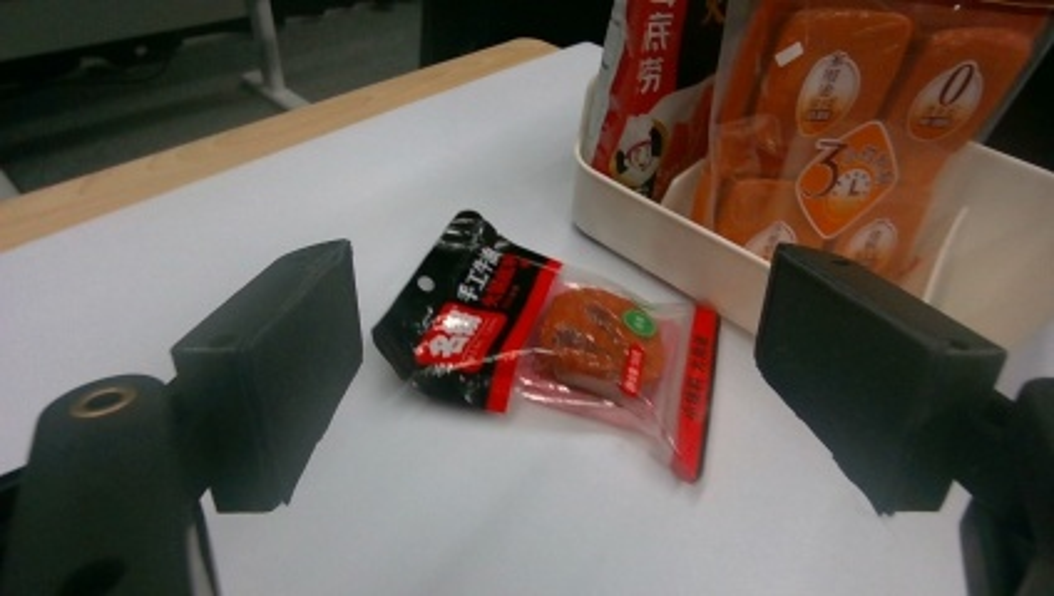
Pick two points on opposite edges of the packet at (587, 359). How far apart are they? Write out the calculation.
Actual size ≈ 15.3 cm
Edge pixels: (405, 285), (706, 408)
Apparent size = √((706 - 405)² + (408 - 285)²) = 325 px
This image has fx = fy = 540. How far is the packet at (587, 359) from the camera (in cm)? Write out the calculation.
Distance = focal length · actual size / apparent size = 540 · 15.3 / 325 = 25.4 cm
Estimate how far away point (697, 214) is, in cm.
28.4
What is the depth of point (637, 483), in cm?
22.4
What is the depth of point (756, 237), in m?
0.275
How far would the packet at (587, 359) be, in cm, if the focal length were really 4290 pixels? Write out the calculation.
Distance = focal length · actual size / apparent size = 4290 · 15.3 / 325 = 202.0 cm
